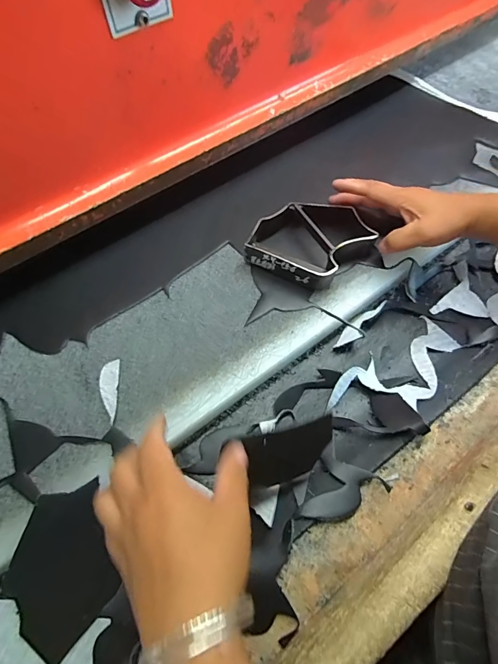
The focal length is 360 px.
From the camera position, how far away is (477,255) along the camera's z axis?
48.5cm

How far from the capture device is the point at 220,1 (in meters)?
0.348

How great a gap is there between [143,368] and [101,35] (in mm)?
301

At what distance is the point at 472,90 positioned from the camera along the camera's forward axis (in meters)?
0.600

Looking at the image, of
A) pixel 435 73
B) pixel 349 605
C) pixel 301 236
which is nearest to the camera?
pixel 349 605

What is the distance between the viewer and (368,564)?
0.321m

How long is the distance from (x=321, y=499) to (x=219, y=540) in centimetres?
15.8

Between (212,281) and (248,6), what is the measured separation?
0.281 metres

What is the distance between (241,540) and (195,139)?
417 millimetres

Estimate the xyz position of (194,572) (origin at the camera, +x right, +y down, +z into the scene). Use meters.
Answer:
(-0.029, 0.130, 0.196)

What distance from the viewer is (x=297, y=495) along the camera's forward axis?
1.162ft

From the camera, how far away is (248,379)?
383mm

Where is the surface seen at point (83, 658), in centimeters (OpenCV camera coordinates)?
(-13.8, 27.1, 30.2)

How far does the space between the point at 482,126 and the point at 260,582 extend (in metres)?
0.677

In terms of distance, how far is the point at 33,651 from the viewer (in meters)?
0.306

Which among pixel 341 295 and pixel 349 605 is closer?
pixel 349 605

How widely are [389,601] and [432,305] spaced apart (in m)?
0.326

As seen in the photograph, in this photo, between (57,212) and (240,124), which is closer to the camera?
(57,212)

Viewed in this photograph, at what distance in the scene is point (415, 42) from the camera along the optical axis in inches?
21.25

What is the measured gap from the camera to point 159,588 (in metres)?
0.193

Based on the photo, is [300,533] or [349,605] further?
[300,533]

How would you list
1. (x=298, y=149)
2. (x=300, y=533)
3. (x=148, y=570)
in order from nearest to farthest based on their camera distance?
(x=148, y=570)
(x=300, y=533)
(x=298, y=149)

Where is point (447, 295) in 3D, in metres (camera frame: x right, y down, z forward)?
(0.254, -0.046, 0.465)
